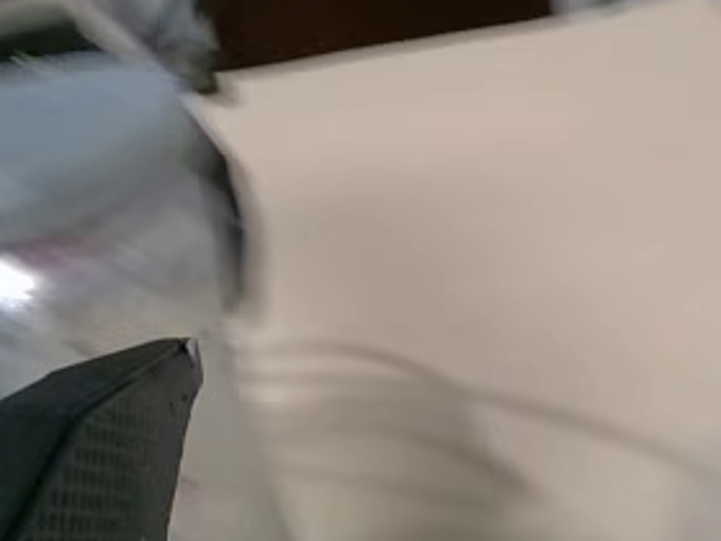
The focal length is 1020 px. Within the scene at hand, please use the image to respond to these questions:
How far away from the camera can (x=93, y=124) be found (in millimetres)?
152

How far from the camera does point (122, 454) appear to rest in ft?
0.272

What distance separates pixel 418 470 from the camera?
0.345 m

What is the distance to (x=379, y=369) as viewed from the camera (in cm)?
39.5

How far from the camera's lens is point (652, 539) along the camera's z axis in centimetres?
29.8

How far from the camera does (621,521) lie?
1.009 ft

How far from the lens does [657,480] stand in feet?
1.042

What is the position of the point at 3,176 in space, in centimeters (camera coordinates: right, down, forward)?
(-4.8, -1.3, 14.2)

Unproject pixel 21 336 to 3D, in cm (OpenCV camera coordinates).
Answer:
(-4.8, 0.9, 15.1)

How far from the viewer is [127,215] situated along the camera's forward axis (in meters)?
0.149

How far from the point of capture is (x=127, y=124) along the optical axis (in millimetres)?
152

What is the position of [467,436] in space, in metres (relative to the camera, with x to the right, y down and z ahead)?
(0.037, 0.058, 0.354)
